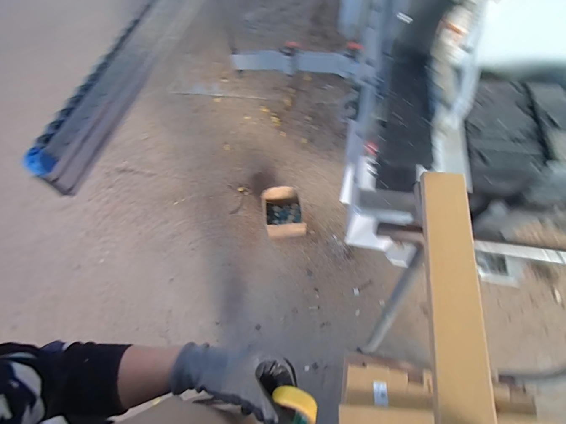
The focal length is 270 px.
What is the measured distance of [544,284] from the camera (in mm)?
1223

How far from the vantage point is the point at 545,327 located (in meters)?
1.147

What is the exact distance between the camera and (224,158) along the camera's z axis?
1687 mm

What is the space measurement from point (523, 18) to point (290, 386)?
981 mm

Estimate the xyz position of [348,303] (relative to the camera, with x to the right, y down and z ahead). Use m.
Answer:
(0.301, 0.418, 1.248)

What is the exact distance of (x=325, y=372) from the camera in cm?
113.3

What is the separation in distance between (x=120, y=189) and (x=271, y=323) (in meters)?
1.153

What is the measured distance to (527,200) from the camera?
51.6 centimetres

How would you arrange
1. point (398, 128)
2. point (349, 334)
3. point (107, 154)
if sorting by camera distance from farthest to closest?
point (107, 154) > point (349, 334) > point (398, 128)

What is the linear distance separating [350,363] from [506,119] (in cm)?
81.7

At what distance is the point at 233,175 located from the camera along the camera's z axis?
5.397 ft

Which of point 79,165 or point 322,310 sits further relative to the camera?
point 322,310

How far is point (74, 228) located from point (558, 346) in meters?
2.330

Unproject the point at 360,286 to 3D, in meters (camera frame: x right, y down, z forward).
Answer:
(0.363, 0.349, 1.276)

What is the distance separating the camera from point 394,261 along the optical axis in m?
0.719

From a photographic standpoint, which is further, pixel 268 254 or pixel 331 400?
pixel 268 254

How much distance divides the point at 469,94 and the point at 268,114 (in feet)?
5.047

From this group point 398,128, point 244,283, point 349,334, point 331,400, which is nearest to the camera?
point 398,128

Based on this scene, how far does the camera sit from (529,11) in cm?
67.7

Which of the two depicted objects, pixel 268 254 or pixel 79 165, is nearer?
pixel 79 165

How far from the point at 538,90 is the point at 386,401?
35.50 inches

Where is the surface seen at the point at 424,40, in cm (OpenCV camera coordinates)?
(26.1, -31.7, 50.4)

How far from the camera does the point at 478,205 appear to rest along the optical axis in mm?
581
